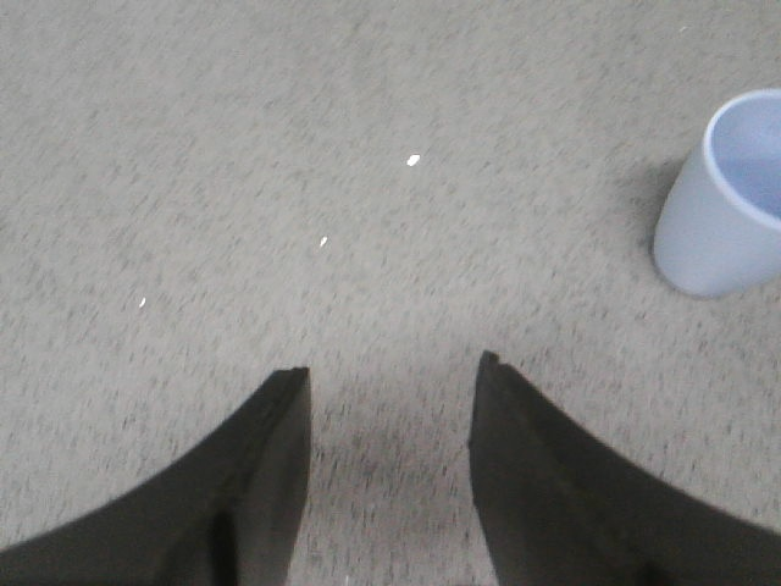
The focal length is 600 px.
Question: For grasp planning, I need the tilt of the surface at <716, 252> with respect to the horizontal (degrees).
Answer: 81 deg

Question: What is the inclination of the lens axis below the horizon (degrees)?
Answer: 67 deg

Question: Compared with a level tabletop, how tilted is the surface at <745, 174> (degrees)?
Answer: 86 deg

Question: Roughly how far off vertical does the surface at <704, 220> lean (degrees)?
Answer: 9 deg

